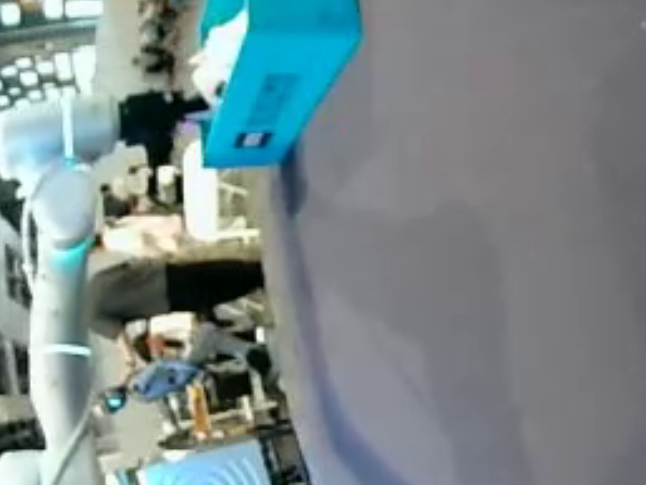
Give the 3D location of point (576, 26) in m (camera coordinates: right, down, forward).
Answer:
(0.153, -0.147, 0.297)

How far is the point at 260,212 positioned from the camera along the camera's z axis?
108.3 cm

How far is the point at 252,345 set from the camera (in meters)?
4.070

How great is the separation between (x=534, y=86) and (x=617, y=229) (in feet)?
0.404

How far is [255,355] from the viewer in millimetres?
4073

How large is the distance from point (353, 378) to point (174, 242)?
3.788m

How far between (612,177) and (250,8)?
442 mm

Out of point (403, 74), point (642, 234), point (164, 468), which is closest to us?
point (642, 234)

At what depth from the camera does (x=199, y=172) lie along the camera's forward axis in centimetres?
233.5

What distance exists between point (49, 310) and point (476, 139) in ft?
2.249

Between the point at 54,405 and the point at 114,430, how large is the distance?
5375 mm

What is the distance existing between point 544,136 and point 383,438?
44.6 centimetres

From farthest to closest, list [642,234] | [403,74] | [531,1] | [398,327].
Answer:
[398,327] > [403,74] > [531,1] > [642,234]

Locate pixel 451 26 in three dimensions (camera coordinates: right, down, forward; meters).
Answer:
(0.099, -0.191, 0.428)

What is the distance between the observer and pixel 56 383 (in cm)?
74.3

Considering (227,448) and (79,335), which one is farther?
(227,448)

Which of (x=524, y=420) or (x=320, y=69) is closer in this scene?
(x=524, y=420)

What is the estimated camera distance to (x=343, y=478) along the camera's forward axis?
31.87 inches

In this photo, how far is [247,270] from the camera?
4.090 metres

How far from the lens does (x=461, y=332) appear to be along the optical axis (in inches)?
17.50

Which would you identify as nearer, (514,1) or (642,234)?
(642,234)

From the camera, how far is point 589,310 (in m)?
0.304

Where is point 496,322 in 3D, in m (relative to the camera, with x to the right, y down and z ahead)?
(0.136, 0.063, 0.396)
